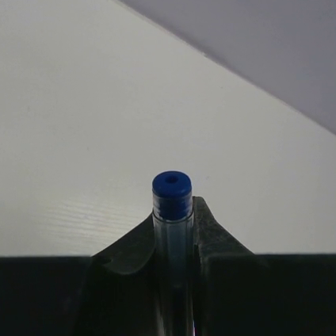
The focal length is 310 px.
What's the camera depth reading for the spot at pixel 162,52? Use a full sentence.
The spot at pixel 162,52 has a depth from the camera of 451 mm.
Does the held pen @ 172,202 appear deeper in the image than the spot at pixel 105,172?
No.
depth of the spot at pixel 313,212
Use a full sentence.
The distance from the camera to the spot at pixel 313,212 is 598 mm.
